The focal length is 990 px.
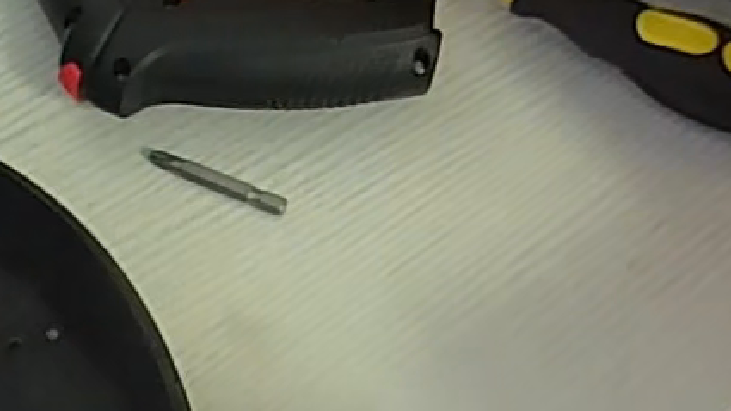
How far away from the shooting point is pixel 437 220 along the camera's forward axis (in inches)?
13.14

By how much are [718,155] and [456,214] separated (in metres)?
0.093

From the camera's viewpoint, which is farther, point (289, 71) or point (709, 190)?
point (709, 190)

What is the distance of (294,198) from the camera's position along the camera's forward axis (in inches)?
13.05

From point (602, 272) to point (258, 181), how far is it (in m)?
0.113

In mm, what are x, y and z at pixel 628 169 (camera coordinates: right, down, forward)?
(87, -13, 350)

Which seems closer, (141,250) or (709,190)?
(141,250)

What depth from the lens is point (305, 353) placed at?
1.030ft

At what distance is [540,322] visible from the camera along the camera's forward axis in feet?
1.060

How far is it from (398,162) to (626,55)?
0.083 metres

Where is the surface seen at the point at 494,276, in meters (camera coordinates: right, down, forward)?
(0.040, 0.022, 0.327)

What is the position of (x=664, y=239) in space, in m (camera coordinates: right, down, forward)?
(0.096, 0.010, 0.343)

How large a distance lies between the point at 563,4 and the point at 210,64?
0.401 ft

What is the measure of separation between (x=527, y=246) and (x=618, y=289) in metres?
0.030

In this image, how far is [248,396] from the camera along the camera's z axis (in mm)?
307

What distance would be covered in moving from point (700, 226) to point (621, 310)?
0.143 ft

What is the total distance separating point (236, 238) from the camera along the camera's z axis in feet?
1.064

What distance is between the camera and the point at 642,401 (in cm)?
31.9

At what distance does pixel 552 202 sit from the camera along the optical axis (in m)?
0.341

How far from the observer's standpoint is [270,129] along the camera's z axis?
1.116 ft
